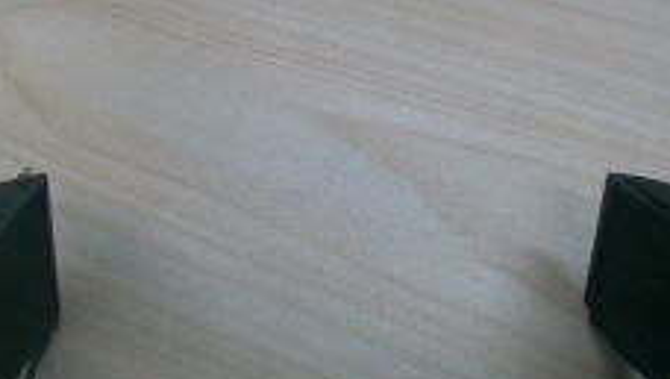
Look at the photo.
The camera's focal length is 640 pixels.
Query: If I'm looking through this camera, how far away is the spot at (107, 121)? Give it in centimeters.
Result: 12 centimeters.
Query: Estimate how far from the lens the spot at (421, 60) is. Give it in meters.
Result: 0.13 meters.
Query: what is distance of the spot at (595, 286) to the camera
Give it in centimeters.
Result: 11 centimeters.
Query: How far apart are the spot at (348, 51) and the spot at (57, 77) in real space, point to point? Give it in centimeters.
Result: 6 centimeters.
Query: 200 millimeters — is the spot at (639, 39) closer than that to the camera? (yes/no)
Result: Yes.
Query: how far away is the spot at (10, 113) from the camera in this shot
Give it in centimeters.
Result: 12 centimeters.
